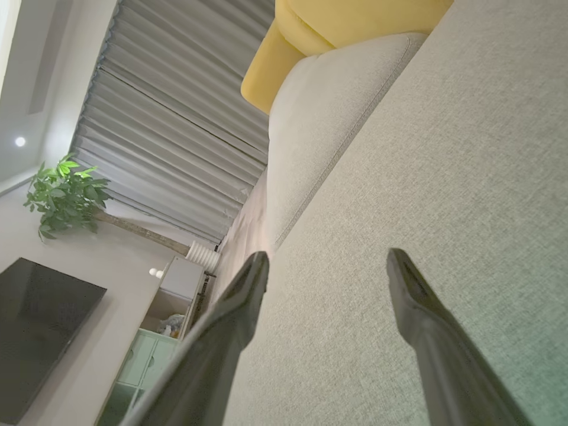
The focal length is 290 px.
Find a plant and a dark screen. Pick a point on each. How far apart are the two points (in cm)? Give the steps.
Plant: at (65, 196), depth: about 276.7 cm
Dark screen: at (10, 337), depth: about 189.1 cm
Offset in the image plane: about 114.3 cm
Depth offset = 276.7 - 189.1 = 87.6 cm
Straight-line distance = sqrt(offset in the image plane^2 + depth offset^2) = sqrt(114.3^2 + 87.6^2) = 144.0 cm
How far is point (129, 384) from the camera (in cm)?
193.8
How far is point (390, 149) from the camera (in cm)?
28.5
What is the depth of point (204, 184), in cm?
382.4
